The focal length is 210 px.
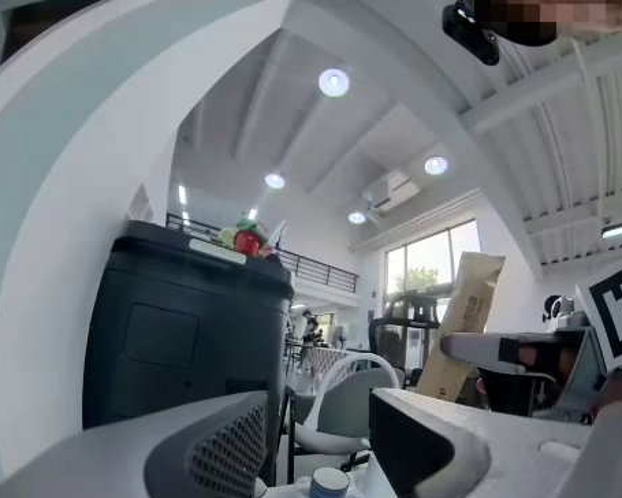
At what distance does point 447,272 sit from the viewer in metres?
4.764

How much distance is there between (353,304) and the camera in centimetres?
689.4

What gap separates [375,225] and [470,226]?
2.883 meters

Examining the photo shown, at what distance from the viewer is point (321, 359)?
133.88 inches

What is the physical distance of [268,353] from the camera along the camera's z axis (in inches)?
19.57

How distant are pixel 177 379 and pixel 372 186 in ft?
19.644

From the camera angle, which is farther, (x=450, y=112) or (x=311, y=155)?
(x=311, y=155)

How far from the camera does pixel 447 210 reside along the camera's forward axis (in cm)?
474.3

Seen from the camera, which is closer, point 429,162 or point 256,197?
point 429,162

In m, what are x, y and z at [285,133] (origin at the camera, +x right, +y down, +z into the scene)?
(-0.686, -3.030, 5.199)

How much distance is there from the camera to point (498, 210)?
1757mm

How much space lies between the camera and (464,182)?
4.285 meters

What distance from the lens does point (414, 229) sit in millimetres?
5748

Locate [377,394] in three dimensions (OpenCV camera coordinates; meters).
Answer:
(0.035, 0.076, 0.088)

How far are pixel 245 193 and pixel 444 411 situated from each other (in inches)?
257.69

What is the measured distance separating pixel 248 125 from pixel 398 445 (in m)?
6.074

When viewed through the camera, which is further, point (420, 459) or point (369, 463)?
point (369, 463)

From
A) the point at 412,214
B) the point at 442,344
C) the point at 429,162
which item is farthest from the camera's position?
the point at 412,214

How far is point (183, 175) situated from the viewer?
17.698 ft

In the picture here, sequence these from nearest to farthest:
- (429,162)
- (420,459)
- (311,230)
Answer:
1. (420,459)
2. (429,162)
3. (311,230)

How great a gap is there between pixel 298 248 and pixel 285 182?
207.8 cm

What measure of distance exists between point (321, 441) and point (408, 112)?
17.932ft

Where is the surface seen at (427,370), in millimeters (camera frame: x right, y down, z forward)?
(119, 120, 167)
